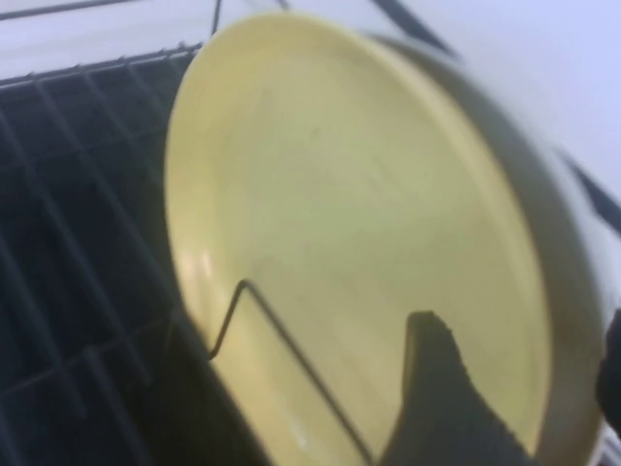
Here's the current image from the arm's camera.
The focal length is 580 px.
lens-to-surface at x=51, y=164 distance: 35.3 cm
the surface at x=454, y=98 z distance from camera: 14.8 cm
the surface at x=295, y=239 vs the surface at x=74, y=350 farther: the surface at x=74, y=350
the surface at x=233, y=152 distance from the surface at x=332, y=351: 9.0 cm
